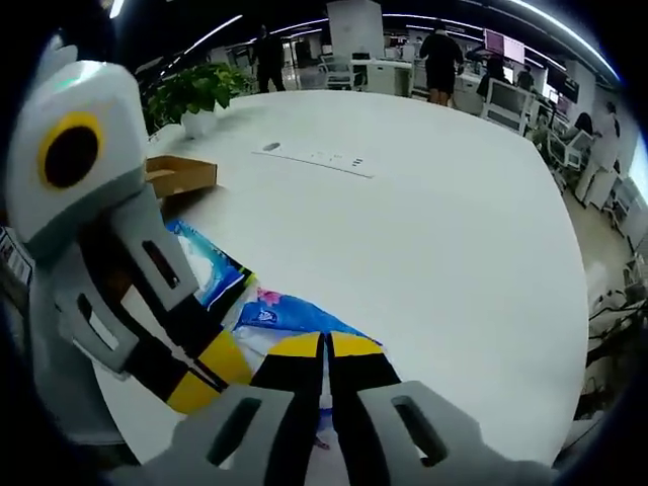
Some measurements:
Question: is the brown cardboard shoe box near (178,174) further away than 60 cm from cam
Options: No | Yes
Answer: No

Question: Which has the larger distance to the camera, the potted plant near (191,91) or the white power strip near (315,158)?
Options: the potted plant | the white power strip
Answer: the potted plant

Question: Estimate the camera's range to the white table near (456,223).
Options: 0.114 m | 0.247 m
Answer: 0.247 m

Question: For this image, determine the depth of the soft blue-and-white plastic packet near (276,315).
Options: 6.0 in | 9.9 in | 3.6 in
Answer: 6.0 in

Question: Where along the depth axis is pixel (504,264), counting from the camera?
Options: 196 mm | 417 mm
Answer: 196 mm

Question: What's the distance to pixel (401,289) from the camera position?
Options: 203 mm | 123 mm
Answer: 203 mm

